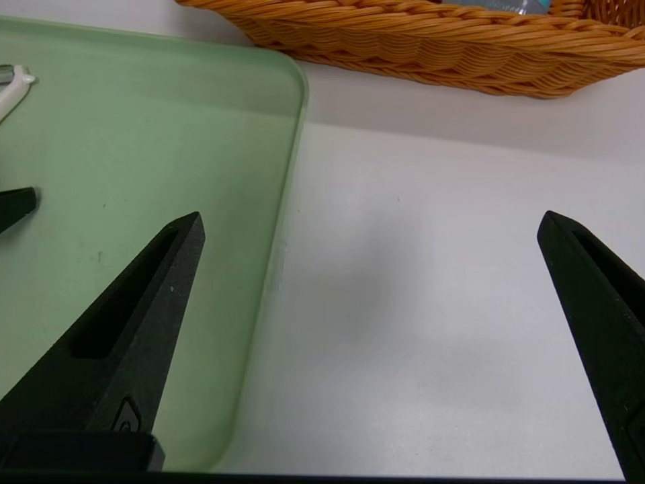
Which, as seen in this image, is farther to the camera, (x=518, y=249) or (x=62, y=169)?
(x=62, y=169)

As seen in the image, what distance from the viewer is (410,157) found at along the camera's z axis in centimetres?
28.1

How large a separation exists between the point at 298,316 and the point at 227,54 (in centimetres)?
18.6

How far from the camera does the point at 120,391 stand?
0.234ft

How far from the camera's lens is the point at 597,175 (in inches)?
10.72

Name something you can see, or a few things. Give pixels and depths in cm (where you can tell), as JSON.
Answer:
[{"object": "bench", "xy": [436, 303], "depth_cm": 25.3}, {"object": "orange basket", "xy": [470, 46]}]

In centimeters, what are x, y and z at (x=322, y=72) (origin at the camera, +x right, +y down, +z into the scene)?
(0.0, -11.7, 30.3)

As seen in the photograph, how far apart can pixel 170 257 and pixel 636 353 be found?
0.301 ft

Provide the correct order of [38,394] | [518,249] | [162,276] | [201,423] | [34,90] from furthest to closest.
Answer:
[34,90], [518,249], [201,423], [162,276], [38,394]

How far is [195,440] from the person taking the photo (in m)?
0.236

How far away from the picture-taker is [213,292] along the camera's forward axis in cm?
25.9

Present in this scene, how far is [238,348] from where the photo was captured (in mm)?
249

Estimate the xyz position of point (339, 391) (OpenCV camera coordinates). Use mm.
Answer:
(10, 83, 241)

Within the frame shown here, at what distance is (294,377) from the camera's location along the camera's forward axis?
0.245 meters

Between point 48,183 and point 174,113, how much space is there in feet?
0.304

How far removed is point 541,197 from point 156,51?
0.914ft

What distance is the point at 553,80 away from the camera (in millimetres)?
253
